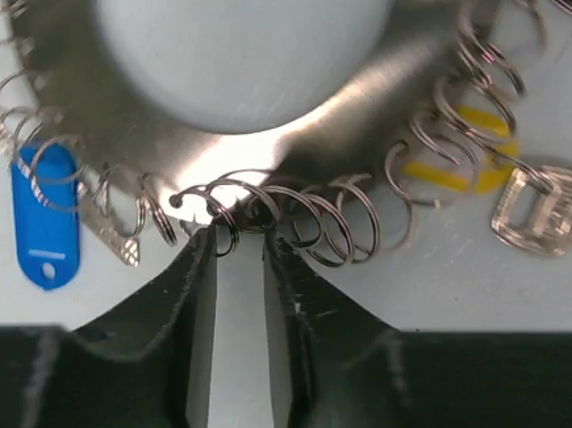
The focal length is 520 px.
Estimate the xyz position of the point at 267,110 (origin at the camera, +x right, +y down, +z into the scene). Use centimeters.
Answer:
(-0.6, -3.1, 15.4)

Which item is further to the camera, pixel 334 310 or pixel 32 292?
pixel 32 292

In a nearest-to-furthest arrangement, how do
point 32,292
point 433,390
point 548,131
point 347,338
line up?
point 433,390
point 347,338
point 548,131
point 32,292

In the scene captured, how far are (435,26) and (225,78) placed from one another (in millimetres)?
62

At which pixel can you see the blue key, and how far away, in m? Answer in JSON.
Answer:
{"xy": [47, 217], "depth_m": 0.163}

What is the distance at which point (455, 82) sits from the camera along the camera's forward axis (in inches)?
5.67

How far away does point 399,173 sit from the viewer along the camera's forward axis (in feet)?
0.492

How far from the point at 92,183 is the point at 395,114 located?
96 millimetres

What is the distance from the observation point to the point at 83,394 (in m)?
0.036

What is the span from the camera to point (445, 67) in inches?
5.67

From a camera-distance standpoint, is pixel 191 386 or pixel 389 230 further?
pixel 389 230

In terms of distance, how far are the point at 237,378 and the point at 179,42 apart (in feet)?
0.358

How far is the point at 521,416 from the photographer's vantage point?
33mm

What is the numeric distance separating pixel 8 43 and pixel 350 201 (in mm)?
122

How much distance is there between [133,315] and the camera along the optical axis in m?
0.085

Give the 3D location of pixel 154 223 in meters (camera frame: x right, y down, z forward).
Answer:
(-0.042, 0.003, 0.161)

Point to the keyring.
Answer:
(251, 146)

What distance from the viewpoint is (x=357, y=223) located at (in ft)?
0.496

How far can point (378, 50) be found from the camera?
5.79 inches
